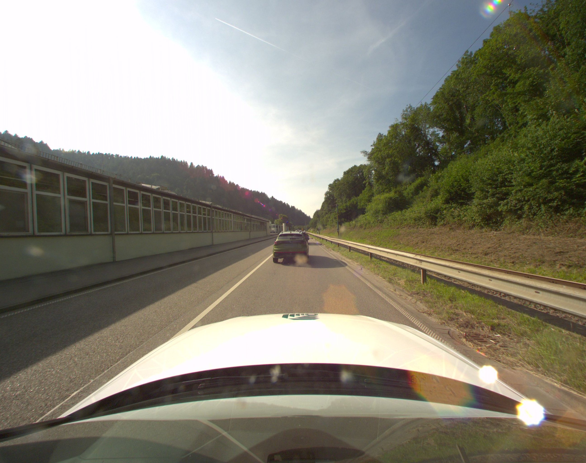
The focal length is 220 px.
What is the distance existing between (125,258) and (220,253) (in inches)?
218

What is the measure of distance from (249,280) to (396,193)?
42.4 meters

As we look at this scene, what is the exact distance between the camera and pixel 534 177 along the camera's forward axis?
13418mm

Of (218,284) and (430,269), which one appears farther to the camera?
(218,284)

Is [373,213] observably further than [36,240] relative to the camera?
Yes

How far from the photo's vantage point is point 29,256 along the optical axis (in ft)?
24.2

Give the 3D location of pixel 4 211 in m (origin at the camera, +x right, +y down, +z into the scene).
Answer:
(-9.02, -0.56, 6.75)

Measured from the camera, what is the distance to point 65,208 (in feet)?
27.9

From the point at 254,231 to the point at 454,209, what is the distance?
32994mm

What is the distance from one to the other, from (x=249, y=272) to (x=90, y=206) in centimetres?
771

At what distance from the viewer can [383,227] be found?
36991 millimetres

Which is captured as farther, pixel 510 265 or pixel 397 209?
pixel 397 209

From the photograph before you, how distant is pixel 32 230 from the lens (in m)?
7.41

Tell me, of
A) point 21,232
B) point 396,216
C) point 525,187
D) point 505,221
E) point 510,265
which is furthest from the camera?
point 396,216

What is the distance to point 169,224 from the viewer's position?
15.3 meters

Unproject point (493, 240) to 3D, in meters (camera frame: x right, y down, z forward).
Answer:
(12.72, 0.65, 14.22)

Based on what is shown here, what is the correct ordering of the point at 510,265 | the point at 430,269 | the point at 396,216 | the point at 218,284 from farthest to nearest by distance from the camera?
1. the point at 396,216
2. the point at 510,265
3. the point at 218,284
4. the point at 430,269

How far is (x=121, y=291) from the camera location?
5.86 metres

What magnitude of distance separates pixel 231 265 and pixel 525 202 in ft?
61.8

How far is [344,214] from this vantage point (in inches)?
2861

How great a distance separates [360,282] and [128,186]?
12.7 m

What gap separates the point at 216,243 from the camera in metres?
23.7

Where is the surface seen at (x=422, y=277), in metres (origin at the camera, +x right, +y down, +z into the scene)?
(3.16, 1.18, 5.52)
